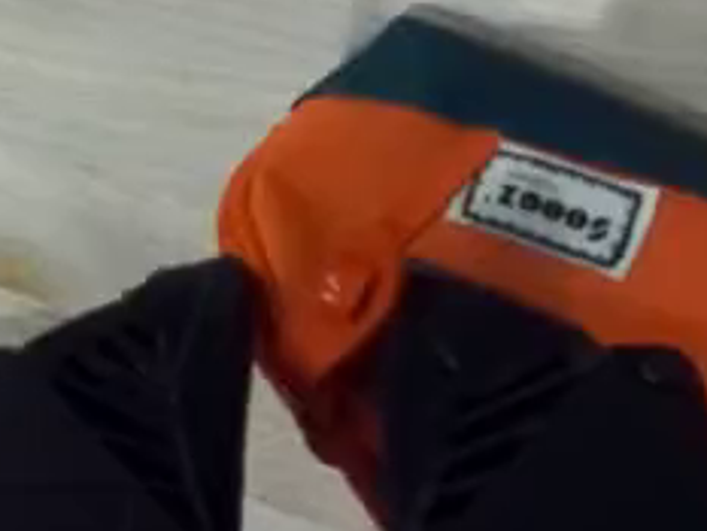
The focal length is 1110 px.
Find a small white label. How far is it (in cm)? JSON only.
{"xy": [538, 201], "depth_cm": 22.1}
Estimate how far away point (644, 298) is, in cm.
21.0
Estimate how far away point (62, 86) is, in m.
0.301
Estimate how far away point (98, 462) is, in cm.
12.3
